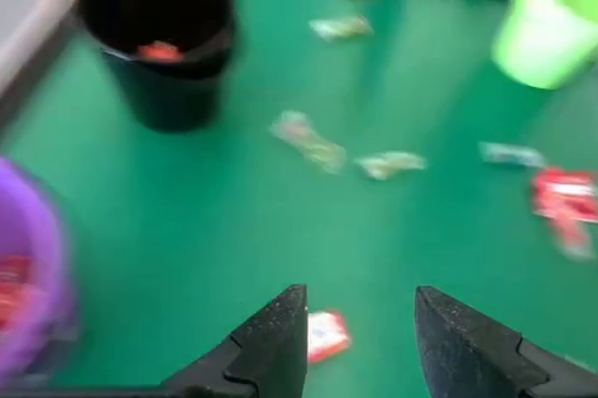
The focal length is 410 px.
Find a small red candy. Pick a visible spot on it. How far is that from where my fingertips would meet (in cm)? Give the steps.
Where the fingertips would meet: at (363, 303), depth ≈ 11.0 cm
Small red candy: at (325, 337), depth ≈ 35.9 cm
Ahead = object depth - fingertip depth = 35.9 - 11.0 = 24.9 cm
Right of the fingertips ≈ -1.0 cm
Down from the fingertips ≈ 7.4 cm
Distance = sqrt(ahead^2 + right^2 + down^2) = sqrt(24.9^2 + (-1.0)^2 + 7.4^2) = 26.0 cm
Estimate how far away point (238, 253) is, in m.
0.397
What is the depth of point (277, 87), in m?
0.499
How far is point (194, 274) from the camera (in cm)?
37.9
